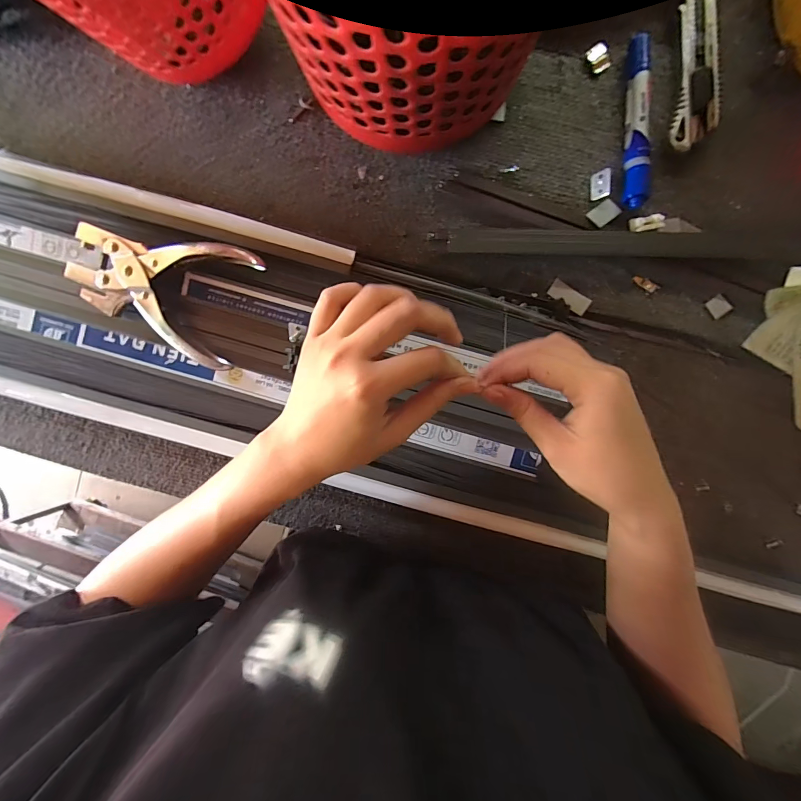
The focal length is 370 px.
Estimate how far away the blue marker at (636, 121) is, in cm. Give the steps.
Edges: (641, 32), (635, 210)
True span across the line of sight ≈ 14.6 cm
Span in the image = sqrt((641 - 635)^2 + (210 - 32)^2) = 178 px
Distance = focal length * true span / span in the image = 370 * 14.6 / 178 = 30.3 cm
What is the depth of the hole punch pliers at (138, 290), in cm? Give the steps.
Edges: (78, 223), (231, 368)
True span across the line of sight ≈ 17.7 cm
Span in the image = sqrt((231 - 78)^2 + (368 - 223)^2) = 211 px
Distance = focal length * true span / span in the image = 370 * 17.7 / 211 = 31.0 cm
